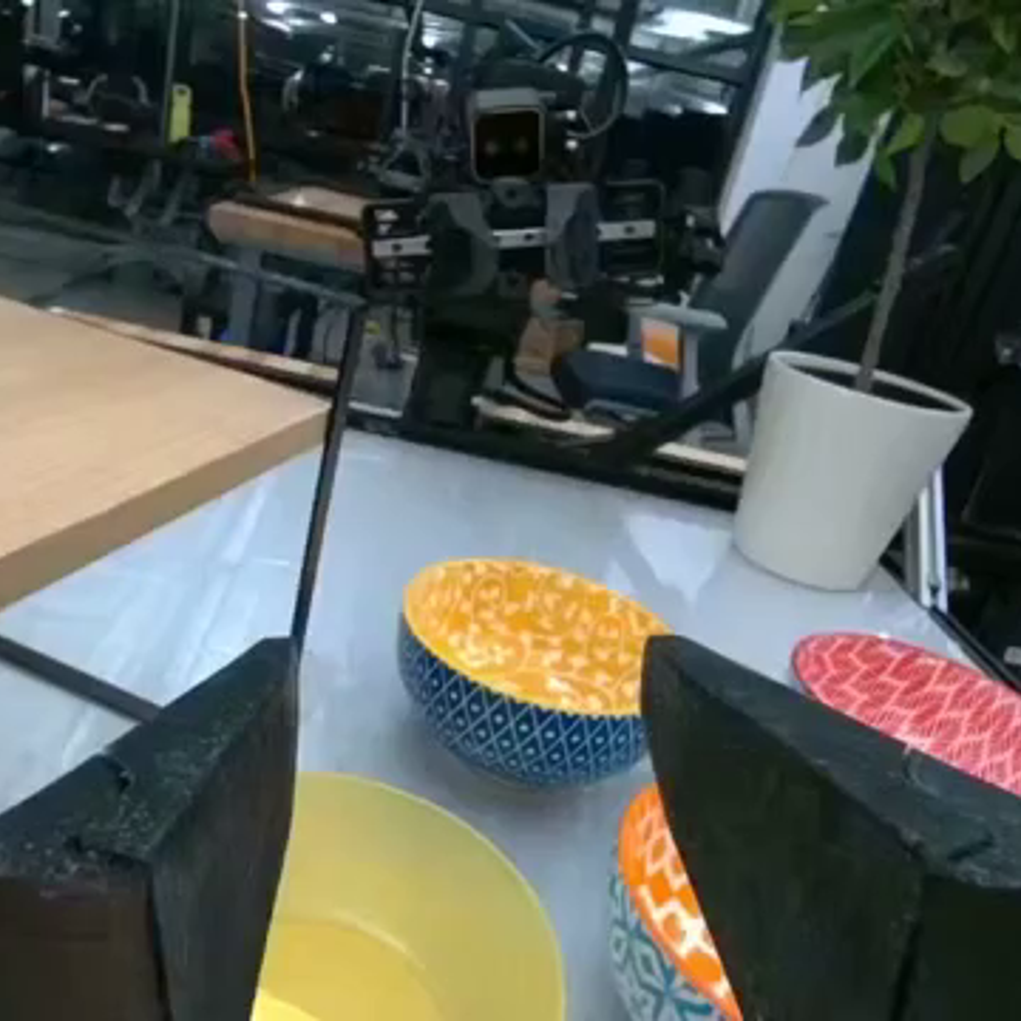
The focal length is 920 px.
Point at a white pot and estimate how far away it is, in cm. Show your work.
Pixel: (846, 469)
Opposite edges: (818, 589), (873, 369)
Size in pixels = √((873 - 818)² + (589 - 369)²) = 227 px
Real size ≈ 16.7 cm
Depth = focal length × real size / size in pixels = 920 × 16.7 / 227 = 67.7 cm
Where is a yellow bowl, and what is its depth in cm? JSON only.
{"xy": [381, 897], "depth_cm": 29.2}
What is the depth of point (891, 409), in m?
0.604
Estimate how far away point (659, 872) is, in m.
0.270
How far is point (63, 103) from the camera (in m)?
3.735
